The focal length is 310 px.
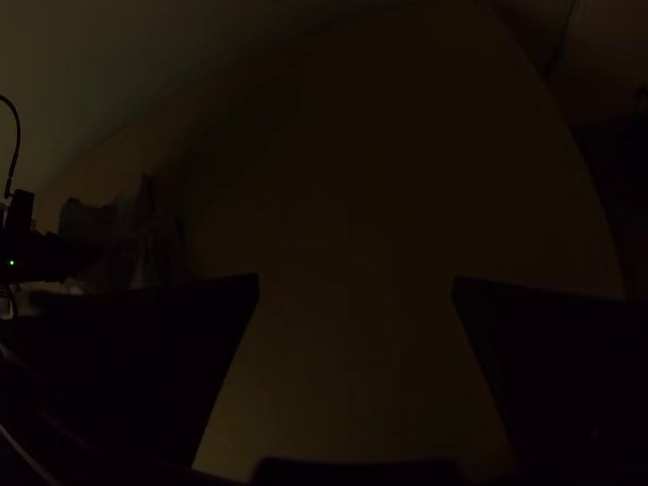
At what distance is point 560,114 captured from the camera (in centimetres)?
26.1

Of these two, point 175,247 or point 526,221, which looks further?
point 175,247

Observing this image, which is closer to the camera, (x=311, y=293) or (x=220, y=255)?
(x=311, y=293)

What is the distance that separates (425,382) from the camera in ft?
0.895

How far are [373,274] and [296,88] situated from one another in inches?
10.46

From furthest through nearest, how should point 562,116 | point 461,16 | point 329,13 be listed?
point 329,13 > point 461,16 > point 562,116

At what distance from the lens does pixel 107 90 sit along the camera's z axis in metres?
0.428

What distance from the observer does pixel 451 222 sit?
290 millimetres

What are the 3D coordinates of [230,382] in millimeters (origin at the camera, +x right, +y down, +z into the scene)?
(-115, 171, 337)

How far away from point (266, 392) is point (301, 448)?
0.256 feet

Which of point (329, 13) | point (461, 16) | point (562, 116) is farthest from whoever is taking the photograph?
point (329, 13)

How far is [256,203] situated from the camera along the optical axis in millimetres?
365

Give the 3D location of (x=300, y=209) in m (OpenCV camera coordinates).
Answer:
(-0.027, -0.037, 0.345)

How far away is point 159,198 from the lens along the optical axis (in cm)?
42.6

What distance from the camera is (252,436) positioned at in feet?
1.044

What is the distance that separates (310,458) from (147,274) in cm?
30.3

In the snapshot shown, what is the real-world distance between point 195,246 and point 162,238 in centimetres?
5.2

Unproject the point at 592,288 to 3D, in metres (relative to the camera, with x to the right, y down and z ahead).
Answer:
(0.272, 0.058, 0.227)

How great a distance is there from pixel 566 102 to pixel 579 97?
0.171ft

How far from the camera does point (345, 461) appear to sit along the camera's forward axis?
0.921 ft

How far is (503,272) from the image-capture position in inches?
10.43

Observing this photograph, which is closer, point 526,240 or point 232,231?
point 526,240

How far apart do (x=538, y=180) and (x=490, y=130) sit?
0.078 metres
